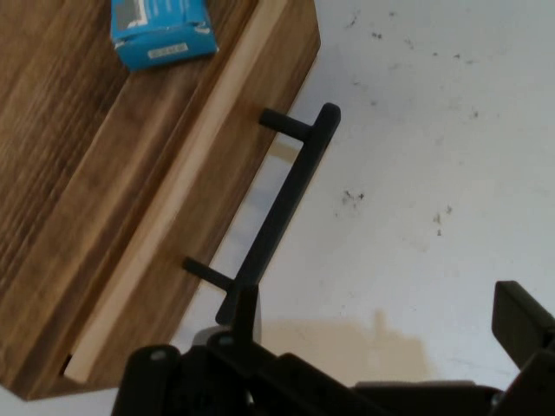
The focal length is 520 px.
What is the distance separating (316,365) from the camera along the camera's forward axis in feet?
1.352

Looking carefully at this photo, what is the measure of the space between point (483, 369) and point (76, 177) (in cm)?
31.6

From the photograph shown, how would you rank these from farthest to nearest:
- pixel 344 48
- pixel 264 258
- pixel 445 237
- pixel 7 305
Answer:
pixel 344 48 → pixel 445 237 → pixel 264 258 → pixel 7 305

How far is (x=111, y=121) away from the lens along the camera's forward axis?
0.342 metres

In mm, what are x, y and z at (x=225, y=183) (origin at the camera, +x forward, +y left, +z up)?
(394, 40, 18)

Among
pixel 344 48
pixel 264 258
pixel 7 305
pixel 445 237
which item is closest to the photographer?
pixel 7 305

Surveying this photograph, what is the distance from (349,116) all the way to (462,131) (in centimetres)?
9.5

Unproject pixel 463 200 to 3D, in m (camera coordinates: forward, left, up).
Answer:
(0.423, -0.149, 0.005)

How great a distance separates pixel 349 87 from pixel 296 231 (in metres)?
0.138

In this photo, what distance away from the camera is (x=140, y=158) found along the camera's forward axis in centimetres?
33.3

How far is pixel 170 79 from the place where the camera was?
1.117ft

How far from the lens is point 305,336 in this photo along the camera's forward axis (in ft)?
1.375

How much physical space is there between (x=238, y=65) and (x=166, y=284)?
0.161 m

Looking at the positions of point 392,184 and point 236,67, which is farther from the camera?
point 392,184

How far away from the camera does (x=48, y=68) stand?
0.361 m

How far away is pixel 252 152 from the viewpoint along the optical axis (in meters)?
0.420

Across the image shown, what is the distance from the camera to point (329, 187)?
0.448 meters

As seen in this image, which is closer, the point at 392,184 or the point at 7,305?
the point at 7,305

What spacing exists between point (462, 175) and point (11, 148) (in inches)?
13.22

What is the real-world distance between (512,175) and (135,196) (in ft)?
0.954

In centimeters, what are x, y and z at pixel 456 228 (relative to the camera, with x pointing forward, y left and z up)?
(41.9, -14.2, -1.7)

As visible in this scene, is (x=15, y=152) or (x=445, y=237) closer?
(x=15, y=152)

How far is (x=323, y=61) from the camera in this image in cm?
47.9
